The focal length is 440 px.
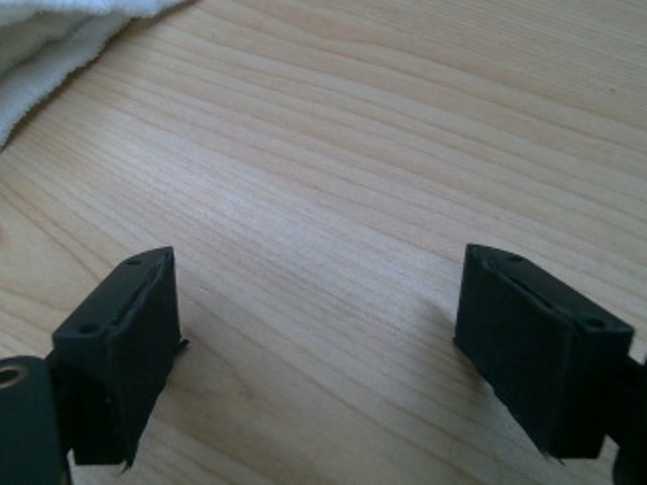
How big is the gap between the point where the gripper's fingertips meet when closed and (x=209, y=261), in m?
0.029

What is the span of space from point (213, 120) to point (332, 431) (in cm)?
10.0

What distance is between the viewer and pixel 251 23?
0.167m

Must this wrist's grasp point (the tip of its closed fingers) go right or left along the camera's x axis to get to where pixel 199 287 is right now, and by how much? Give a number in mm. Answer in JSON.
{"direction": "left", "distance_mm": 30}

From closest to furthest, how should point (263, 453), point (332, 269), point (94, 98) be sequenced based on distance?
1. point (263, 453)
2. point (332, 269)
3. point (94, 98)

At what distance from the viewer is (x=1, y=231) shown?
0.370 feet

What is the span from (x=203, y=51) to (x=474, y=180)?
0.105 meters

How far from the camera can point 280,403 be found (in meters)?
0.098

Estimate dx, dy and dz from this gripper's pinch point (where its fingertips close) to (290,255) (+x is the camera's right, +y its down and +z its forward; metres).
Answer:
(-0.007, -0.003, 0.005)

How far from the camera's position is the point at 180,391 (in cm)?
9.8

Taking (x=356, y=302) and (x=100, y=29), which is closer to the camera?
(x=356, y=302)

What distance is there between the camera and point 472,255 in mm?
88

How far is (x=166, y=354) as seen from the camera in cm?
8.7

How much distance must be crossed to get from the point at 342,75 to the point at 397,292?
3.27 inches

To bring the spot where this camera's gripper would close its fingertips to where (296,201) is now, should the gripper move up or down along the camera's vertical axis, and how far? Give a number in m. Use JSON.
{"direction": "up", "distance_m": 0.018}

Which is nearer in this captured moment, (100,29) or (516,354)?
(516,354)

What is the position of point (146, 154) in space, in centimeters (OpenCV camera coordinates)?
(-5.4, -2.7, 13.0)

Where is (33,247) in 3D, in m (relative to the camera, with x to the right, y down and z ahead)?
(-0.078, 0.001, 0.111)

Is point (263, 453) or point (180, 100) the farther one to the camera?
point (180, 100)

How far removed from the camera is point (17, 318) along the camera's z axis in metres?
0.101

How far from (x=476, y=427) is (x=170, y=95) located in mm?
132

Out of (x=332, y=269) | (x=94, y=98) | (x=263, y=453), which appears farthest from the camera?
(x=94, y=98)

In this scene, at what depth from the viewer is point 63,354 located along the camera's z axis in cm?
5.8

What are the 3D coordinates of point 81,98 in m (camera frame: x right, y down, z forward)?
(-0.081, -0.049, 0.141)

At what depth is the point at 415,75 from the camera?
158 millimetres

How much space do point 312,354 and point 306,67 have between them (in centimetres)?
10.3

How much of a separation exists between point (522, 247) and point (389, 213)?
0.037 metres
